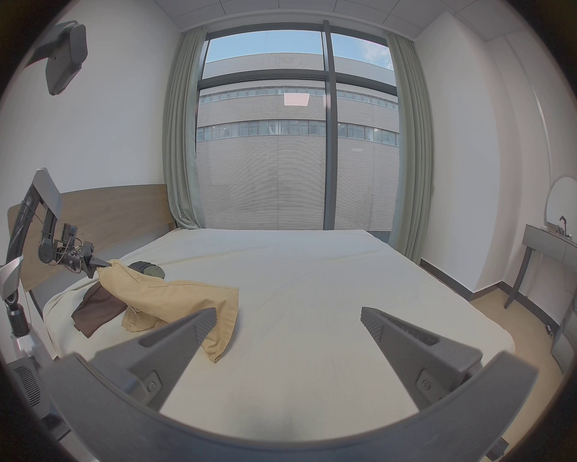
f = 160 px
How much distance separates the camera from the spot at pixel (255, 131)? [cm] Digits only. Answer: 135.6
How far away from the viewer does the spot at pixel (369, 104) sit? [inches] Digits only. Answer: 47.4
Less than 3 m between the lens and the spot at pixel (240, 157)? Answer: yes
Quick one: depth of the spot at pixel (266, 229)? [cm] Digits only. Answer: 161.4
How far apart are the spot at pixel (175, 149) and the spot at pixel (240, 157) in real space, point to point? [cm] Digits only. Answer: 63.8
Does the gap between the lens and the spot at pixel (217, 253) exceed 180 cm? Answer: no
